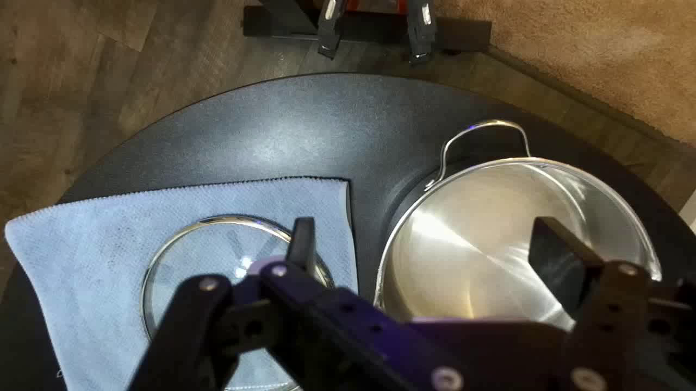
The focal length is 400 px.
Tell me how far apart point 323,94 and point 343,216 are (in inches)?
5.54

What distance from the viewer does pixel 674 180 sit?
3.453ft

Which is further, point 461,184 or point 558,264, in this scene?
point 461,184

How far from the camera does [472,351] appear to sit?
8.6 cm

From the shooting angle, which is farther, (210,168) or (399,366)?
(210,168)

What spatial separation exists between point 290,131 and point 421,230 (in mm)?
189

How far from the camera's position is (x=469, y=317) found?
47.4 centimetres

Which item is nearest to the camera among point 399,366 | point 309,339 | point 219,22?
point 399,366

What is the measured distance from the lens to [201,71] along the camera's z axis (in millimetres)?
1230

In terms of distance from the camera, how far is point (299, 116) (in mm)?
456

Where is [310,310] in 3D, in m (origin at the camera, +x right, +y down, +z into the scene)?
(-0.009, 0.026, 0.092)

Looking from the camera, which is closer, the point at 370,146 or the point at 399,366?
the point at 399,366

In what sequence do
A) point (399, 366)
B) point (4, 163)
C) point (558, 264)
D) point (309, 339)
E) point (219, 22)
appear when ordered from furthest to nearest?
point (4, 163), point (219, 22), point (558, 264), point (309, 339), point (399, 366)

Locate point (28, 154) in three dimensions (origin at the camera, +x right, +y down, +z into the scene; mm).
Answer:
(-1081, -141, 1342)

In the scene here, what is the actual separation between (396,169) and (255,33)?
83.1cm

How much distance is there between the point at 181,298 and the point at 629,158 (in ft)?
4.060

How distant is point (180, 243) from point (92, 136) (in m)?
1.063

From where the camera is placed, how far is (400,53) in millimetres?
1099

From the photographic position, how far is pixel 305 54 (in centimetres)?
119.1

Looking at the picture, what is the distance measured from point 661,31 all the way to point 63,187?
1.813m

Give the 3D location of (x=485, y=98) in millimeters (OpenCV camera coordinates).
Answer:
(147, -107, 434)

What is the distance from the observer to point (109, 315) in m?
0.519

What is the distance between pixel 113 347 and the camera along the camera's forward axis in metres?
0.524
